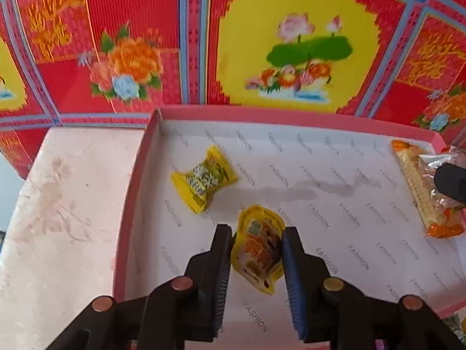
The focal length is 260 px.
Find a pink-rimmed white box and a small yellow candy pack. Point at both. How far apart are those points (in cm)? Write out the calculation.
Pink-rimmed white box: pixel (135, 198), depth ≈ 15.8 cm
Small yellow candy pack: pixel (204, 179), depth ≈ 17.6 cm
Offset across the image ≈ 4.5 cm
Depth offset = 17.6 - 15.8 = 1.8 cm
Total distance = √(offset across the image² + depth offset²) = √(4.5² + 1.8²) = 4.8 cm
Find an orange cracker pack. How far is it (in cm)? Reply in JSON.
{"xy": [424, 190], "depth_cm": 19.7}
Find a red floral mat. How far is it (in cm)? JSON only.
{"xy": [290, 43], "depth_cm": 16.6}
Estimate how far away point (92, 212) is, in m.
0.169
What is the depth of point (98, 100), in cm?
19.5
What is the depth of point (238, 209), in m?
0.187
